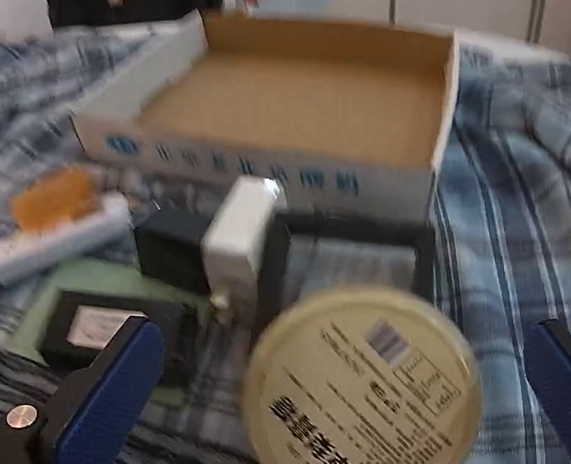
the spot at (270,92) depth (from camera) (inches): 13.6
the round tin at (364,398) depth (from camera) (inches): 4.6
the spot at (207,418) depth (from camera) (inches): 6.9
